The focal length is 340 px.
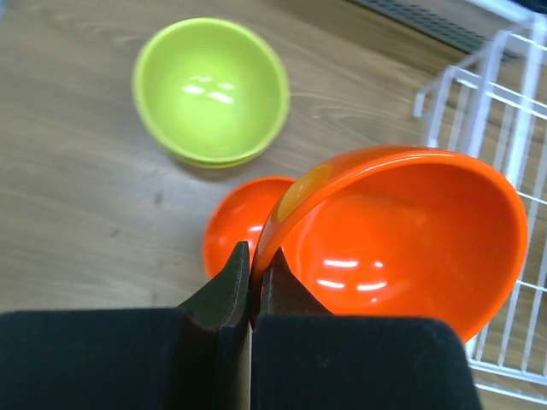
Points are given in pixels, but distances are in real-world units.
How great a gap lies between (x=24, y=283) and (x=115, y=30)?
233mm

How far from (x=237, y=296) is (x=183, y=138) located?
0.666ft

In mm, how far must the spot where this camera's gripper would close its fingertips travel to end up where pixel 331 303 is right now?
51

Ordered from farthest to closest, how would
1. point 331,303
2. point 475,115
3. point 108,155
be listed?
point 108,155, point 475,115, point 331,303

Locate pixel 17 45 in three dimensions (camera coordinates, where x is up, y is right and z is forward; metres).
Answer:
(0.139, -0.219, 0.281)

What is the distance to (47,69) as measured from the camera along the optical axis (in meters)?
0.28

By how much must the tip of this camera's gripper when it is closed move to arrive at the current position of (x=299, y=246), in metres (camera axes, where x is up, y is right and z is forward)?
(0.000, 0.018, 0.020)

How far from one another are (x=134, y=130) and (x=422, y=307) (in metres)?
0.27

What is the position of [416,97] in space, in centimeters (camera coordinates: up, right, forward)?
(11.9, 15.1, 35.6)

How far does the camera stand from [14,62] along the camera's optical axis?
0.28m

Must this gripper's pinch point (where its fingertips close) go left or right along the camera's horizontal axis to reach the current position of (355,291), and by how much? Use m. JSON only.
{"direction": "right", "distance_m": 0.048}

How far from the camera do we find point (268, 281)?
0.10 m

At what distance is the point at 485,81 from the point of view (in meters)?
0.25

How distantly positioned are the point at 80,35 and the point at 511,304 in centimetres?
51.2

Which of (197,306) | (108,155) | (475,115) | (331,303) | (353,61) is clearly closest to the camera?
(197,306)

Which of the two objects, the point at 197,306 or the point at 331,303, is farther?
the point at 331,303

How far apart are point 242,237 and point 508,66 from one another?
369mm

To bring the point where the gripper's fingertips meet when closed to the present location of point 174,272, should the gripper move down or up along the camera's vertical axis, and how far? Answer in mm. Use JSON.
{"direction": "down", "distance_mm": 38}

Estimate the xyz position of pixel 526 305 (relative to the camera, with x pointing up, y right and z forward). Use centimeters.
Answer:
(-10.9, 28.5, 37.6)

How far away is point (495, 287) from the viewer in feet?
0.47

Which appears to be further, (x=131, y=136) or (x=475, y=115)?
(x=131, y=136)

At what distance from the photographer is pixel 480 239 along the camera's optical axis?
0.14 meters

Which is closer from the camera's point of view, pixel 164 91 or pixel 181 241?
pixel 164 91

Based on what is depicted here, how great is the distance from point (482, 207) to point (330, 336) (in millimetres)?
131

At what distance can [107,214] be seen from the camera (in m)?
0.29

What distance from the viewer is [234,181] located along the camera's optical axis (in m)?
0.31

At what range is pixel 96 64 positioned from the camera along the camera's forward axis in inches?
11.53
